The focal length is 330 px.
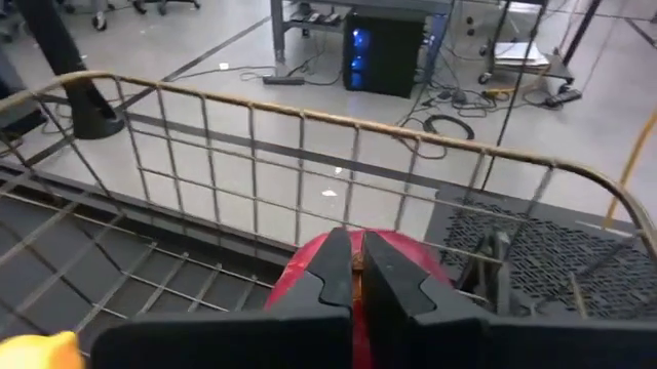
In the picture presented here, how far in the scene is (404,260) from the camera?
0.082 metres

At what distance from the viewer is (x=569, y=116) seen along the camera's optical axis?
220.6 centimetres

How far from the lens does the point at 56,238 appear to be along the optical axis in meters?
0.268

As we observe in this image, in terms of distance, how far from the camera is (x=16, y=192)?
0.967 ft

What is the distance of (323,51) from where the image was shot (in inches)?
117.42

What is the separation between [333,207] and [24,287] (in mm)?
1252

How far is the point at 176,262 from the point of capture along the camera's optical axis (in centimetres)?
25.3

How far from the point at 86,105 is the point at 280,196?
3.907 feet

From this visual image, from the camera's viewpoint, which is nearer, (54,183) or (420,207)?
(54,183)

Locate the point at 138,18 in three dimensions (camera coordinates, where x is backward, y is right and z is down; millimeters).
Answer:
(-3615, -2101, -1828)

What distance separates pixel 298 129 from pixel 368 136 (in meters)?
0.428

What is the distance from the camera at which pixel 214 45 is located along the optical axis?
3059 millimetres

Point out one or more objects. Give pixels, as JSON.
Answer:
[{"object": "red apple", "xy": [308, 254]}]

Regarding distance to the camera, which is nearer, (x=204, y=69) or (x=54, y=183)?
(x=54, y=183)

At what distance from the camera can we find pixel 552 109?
227.3 centimetres

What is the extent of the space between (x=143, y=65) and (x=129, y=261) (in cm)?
302.4

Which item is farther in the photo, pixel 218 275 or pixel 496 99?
pixel 496 99

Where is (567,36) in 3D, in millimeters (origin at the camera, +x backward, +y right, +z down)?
(-2862, 2048, -1297)
